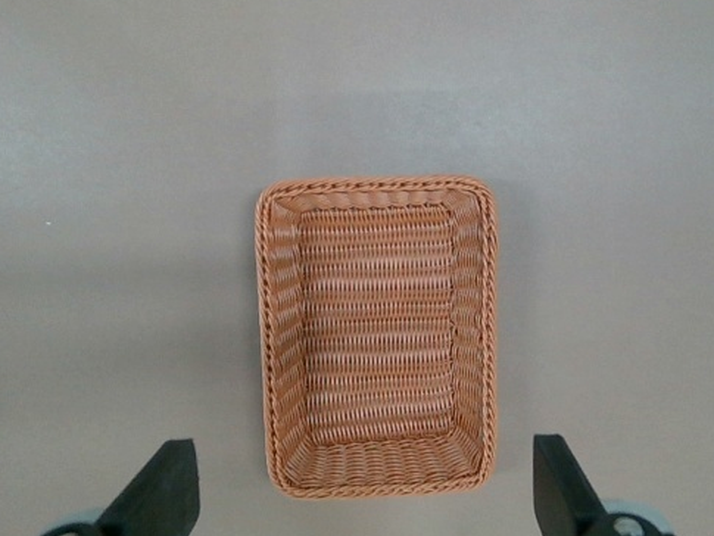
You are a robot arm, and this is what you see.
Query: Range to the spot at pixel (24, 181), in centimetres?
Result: 63.6
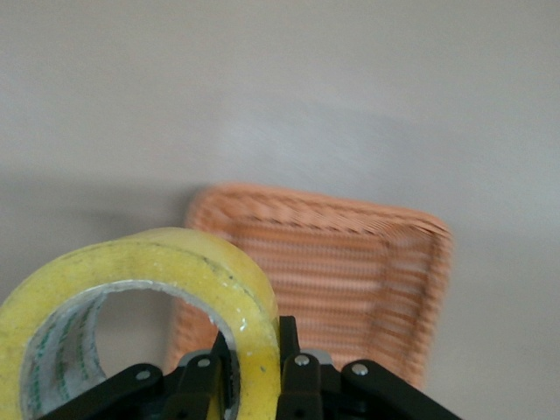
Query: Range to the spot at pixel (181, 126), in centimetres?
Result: 31.1
